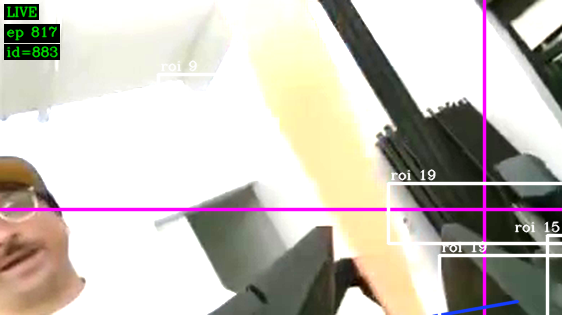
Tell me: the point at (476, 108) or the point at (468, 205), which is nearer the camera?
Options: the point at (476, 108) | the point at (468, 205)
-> the point at (468, 205)
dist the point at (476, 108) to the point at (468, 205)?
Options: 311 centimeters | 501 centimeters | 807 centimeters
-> 311 centimeters
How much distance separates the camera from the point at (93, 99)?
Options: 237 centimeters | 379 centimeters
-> 379 centimeters
